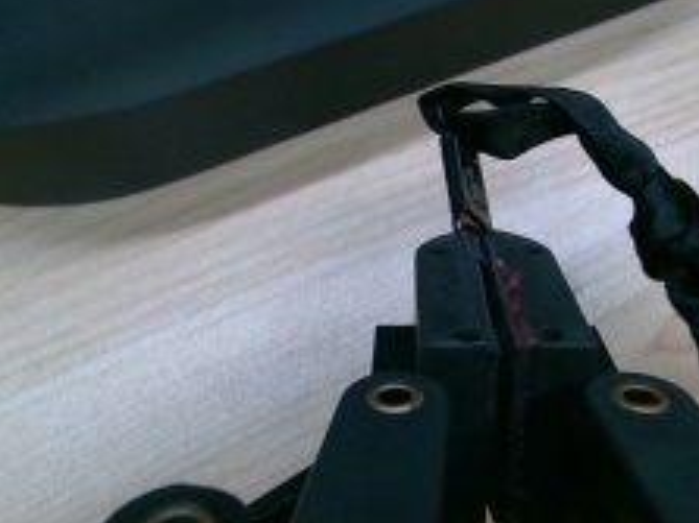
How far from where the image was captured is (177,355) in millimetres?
149

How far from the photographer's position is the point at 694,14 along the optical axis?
197 mm

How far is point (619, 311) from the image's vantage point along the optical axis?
15.1 centimetres

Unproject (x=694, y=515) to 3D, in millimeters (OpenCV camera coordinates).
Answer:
(28, 21, 54)

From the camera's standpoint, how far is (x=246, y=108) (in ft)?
0.518

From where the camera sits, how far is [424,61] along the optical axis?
0.570 ft

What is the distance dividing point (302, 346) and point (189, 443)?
3.0 cm

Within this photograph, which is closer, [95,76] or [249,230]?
[249,230]

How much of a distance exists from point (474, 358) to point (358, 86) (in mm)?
107

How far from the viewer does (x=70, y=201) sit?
167 mm

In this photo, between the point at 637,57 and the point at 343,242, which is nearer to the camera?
the point at 343,242

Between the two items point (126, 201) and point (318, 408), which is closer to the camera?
point (318, 408)

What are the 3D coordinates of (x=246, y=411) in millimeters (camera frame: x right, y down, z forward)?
(-21, 31, 143)

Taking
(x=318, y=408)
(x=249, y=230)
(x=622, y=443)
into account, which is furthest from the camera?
(x=249, y=230)

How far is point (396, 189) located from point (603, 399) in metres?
0.104

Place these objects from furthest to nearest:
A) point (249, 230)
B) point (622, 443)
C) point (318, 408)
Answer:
point (249, 230), point (318, 408), point (622, 443)

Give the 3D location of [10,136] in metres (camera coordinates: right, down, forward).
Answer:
(-0.069, -0.026, 0.144)

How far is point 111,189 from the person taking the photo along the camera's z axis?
0.164 metres

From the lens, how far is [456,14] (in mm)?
163

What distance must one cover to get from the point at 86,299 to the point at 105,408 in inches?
1.04

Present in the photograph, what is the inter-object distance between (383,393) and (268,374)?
7.6 cm

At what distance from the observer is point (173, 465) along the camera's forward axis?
138 mm
